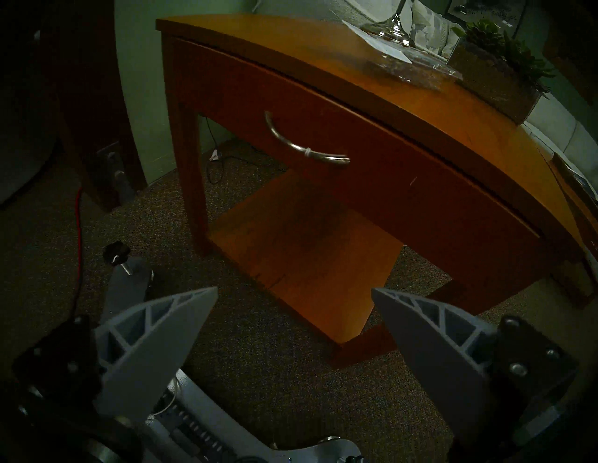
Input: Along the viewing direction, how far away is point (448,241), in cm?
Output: It's 20.4 centimetres away.
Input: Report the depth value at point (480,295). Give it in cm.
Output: Approximately 21.4 centimetres.
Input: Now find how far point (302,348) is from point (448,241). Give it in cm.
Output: 52.9 centimetres
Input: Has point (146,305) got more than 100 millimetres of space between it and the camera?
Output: no
